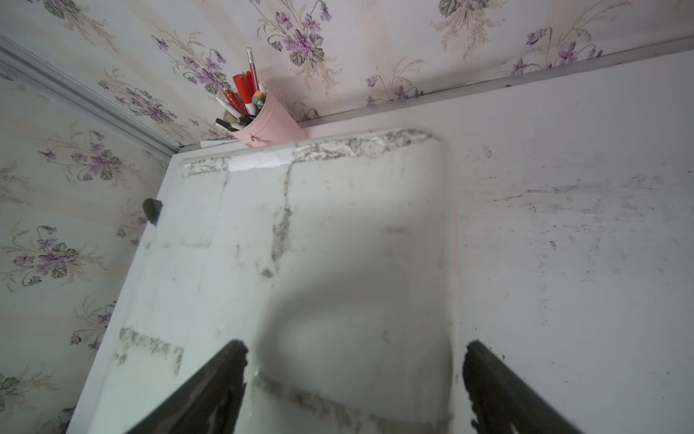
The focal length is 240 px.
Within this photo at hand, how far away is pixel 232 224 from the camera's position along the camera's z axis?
132 millimetres

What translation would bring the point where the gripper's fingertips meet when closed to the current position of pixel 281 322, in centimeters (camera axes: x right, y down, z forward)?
(-2.9, -0.9, 0.7)

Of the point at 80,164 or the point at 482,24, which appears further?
the point at 80,164

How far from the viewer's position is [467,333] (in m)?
0.27

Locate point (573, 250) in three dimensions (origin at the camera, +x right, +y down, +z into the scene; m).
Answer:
(0.234, 0.034, 0.254)

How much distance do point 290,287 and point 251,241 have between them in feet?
0.11

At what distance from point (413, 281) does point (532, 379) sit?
0.809ft

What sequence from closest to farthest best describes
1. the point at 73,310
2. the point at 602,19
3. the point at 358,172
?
the point at 358,172 < the point at 602,19 < the point at 73,310

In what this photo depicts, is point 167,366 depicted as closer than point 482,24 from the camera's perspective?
Yes

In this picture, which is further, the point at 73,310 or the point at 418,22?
the point at 73,310

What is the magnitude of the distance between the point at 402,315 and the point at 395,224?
0.100ft

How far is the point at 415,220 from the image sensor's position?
9.3 cm

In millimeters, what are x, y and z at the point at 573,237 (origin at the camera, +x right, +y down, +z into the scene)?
(237, 22, 258)

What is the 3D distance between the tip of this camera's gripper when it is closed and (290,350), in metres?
0.02

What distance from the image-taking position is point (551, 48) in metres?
0.33

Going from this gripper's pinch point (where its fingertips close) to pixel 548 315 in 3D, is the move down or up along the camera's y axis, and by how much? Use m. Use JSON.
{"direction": "down", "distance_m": 0.043}

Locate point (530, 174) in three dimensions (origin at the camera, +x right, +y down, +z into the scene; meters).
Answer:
(0.219, -0.047, 0.295)

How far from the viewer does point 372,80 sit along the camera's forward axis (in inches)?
16.36

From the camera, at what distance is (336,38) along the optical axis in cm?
36.4

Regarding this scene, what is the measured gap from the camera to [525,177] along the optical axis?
0.971 ft

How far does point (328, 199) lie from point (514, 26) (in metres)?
0.38

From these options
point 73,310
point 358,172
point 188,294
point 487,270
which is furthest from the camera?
point 73,310

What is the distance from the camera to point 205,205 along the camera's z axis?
143mm

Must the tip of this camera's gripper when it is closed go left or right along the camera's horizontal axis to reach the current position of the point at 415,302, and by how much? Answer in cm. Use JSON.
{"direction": "right", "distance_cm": 2.3}

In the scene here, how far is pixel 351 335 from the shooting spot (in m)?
0.09

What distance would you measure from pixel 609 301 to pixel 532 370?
9.4cm

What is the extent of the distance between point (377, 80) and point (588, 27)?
278 millimetres
